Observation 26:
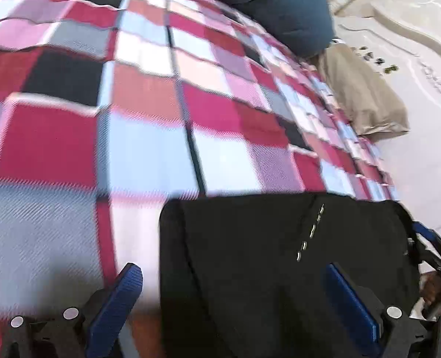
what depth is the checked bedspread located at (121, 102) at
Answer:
13.4 cm.
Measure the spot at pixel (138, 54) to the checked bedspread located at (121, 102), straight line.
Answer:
7.0 cm.
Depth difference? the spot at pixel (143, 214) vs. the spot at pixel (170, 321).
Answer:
2.0 cm.
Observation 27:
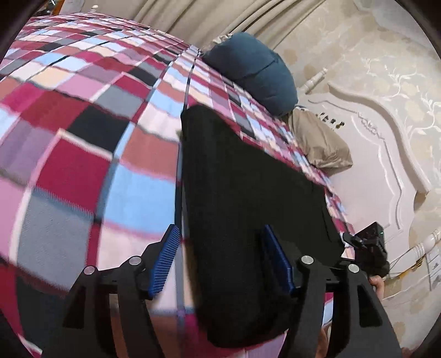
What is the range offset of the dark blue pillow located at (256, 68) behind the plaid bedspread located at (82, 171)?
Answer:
52.5 cm.
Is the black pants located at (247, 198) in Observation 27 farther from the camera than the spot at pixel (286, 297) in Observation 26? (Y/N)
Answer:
Y.
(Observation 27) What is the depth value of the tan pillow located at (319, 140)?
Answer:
73.0 cm.
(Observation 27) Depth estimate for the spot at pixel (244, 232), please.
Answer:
13.1 cm.
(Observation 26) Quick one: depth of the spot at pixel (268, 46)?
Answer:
47.0 cm.
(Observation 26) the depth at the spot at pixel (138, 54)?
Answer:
17.0 cm.
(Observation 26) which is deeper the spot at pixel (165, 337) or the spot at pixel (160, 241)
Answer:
The spot at pixel (160, 241).
